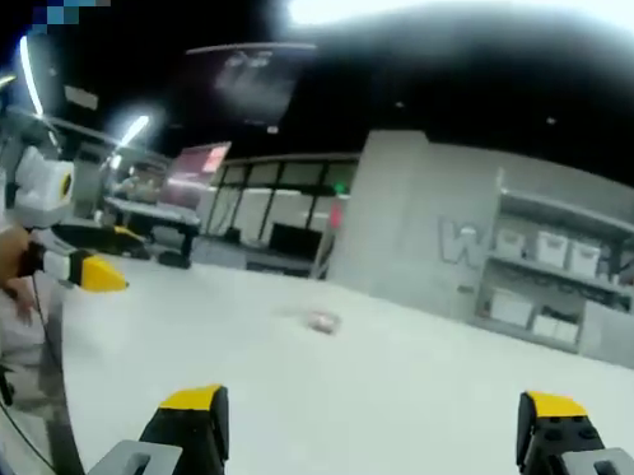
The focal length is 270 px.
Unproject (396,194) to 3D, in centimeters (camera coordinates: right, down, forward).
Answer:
(88.9, -50.6, 296.0)

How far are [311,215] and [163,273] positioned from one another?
3656 mm

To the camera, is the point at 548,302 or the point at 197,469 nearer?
the point at 197,469

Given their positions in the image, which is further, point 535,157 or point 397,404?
point 535,157

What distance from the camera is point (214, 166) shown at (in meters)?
0.76

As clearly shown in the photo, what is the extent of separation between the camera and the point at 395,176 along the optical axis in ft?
9.88

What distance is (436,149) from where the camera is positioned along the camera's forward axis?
293.7cm

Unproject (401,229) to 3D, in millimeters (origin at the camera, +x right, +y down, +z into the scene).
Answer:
(939, -94, 2915)

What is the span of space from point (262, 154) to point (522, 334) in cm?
464.6

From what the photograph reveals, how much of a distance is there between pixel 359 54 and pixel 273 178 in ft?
9.14

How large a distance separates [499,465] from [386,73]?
3006mm

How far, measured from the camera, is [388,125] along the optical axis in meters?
3.24

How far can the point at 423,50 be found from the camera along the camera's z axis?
1.89 m

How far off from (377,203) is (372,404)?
2950 millimetres

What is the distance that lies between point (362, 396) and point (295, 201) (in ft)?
13.83

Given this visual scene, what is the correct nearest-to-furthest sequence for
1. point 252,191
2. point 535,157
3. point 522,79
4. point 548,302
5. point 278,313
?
point 278,313
point 522,79
point 548,302
point 535,157
point 252,191

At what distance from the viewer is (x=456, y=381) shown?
1.033 feet

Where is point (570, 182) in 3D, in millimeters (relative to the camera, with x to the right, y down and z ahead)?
(2688, -728, 1931)

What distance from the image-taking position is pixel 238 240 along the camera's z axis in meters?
2.80

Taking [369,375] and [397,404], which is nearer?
[397,404]

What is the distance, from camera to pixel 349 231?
3.14 metres

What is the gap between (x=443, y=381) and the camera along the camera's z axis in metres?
0.31

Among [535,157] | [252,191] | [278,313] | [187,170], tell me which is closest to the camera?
[278,313]
